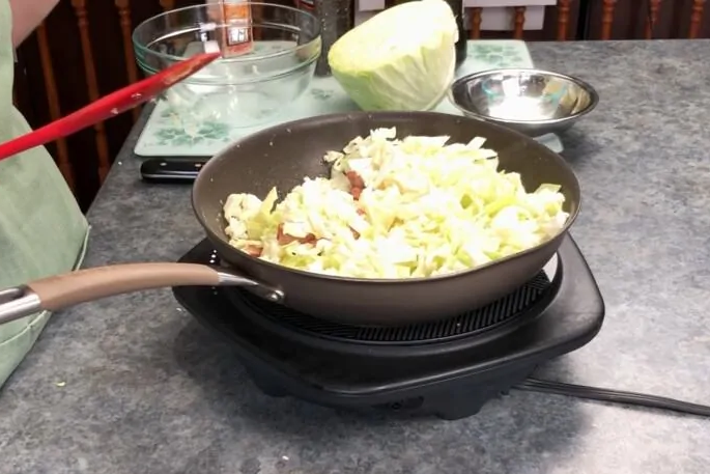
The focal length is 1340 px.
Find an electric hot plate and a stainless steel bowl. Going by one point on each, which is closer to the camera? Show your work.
Electric hot plate: at (412, 350), depth ≈ 97.5 cm
Stainless steel bowl: at (524, 99), depth ≈ 145.4 cm
Depths: 97.5 < 145.4
Closer to the camera: electric hot plate
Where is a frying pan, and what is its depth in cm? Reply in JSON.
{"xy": [301, 286], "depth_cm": 96.0}
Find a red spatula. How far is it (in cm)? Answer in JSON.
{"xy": [92, 112], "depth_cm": 89.1}
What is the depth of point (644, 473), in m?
0.947
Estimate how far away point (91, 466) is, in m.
0.971
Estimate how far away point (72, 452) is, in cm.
98.4
